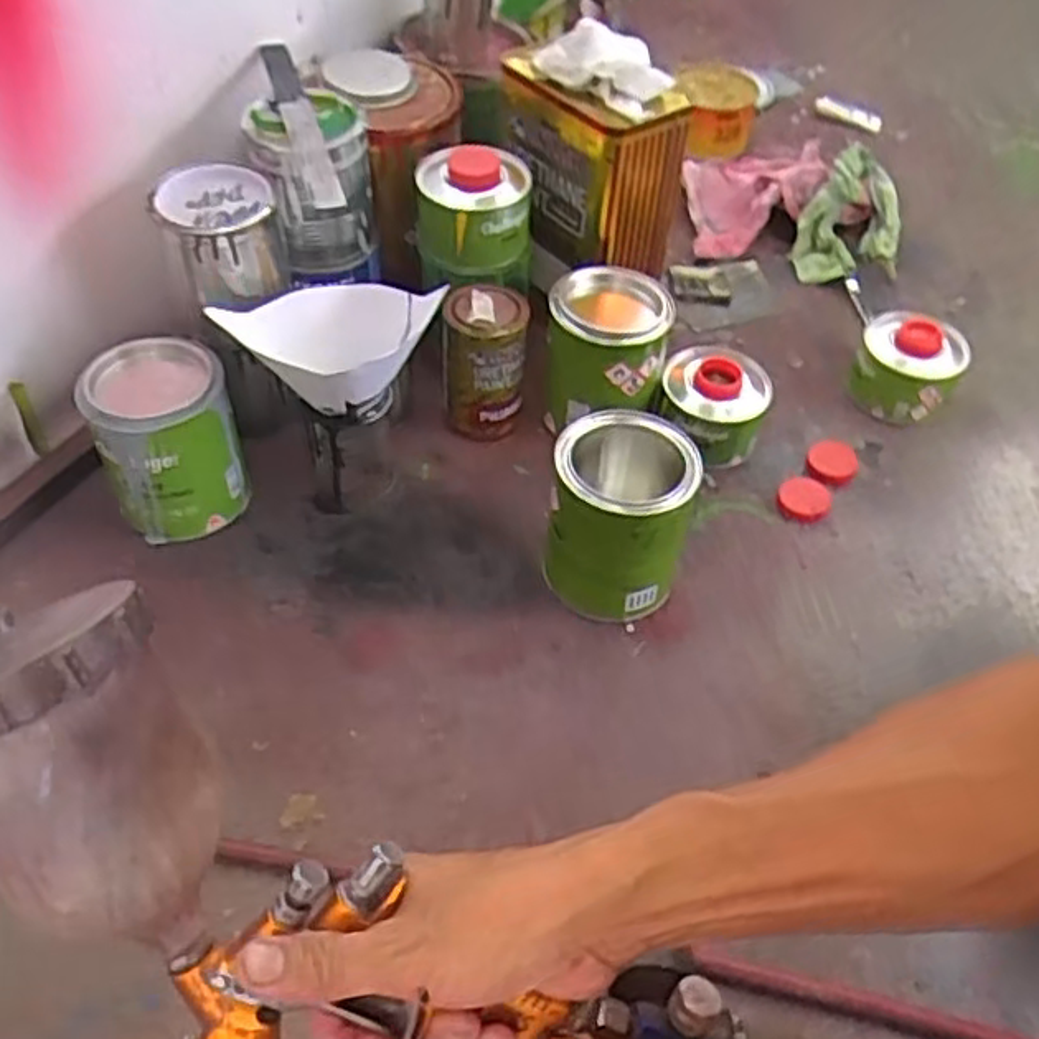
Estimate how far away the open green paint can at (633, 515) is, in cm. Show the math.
Edges: (626, 409), (626, 624)
True size ≈ 16.9 cm
Apparent size = 624 - 409 = 215 px
Focal length ≈ 950 px
Distance from the camera = focal length × true size / apparent size = 950 × 16.9 / 215 = 74.7 cm
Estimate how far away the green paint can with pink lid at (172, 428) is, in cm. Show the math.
Edges: (127, 341), (212, 534)
True size ≈ 17.5 cm
Apparent size = √((212 - 127)² + (534 - 341)²) = 211 px
Distance from the camera = focal length × true size / apparent size = 950 × 17.5 / 211 = 78.8 cm
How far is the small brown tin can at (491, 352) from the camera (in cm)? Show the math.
Edges: (489, 284), (474, 439)
True size ≈ 14.4 cm
Apparent size = √((489 - 474)² + (439 - 284)²) = 156 px
Distance from the camera = focal length × true size / apparent size = 950 × 14.4 / 156 = 87.7 cm
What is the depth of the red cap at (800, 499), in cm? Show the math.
Edges: (775, 499), (832, 499)
True size ≈ 5.1 cm
Apparent size = 832 - 775 = 57 px
Distance from the camera = focal length × true size / apparent size = 950 × 5.1 / 57 = 85.0 cm
